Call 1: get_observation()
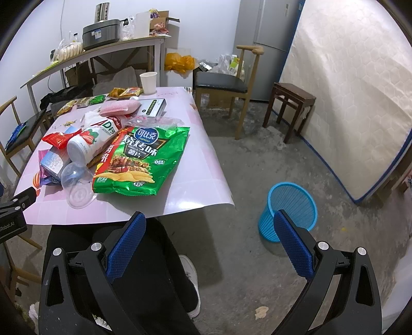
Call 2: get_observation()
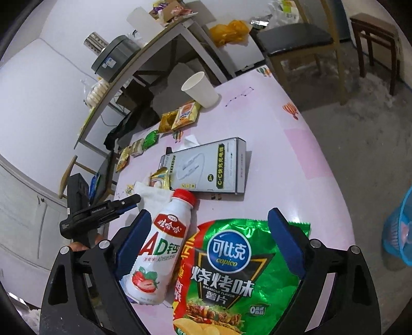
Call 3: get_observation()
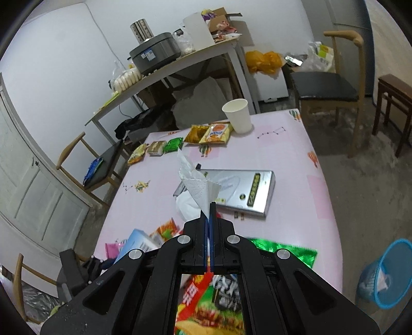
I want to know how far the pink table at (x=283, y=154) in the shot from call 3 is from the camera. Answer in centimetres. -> Somewhere near 32.6 cm.
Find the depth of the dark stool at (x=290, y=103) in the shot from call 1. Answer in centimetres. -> 107.4 cm or so.
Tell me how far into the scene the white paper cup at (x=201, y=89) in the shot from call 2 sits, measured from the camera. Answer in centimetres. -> 34.2 cm, roughly.
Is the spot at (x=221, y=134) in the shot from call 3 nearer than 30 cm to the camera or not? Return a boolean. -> false
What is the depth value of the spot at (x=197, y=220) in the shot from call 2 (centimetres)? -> About 24.9 cm from the camera.
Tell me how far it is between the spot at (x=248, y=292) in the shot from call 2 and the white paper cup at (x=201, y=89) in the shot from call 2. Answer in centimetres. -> My estimate is 39.4 cm.
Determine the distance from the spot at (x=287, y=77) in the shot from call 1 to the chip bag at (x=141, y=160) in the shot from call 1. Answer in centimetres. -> I get 173.5 cm.
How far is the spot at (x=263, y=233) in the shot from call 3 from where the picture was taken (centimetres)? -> It's 23.3 cm away.
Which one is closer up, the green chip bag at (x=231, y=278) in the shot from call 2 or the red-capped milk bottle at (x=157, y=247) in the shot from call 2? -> The green chip bag, it seems.
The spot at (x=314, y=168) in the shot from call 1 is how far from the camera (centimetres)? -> 107.7 cm or so.
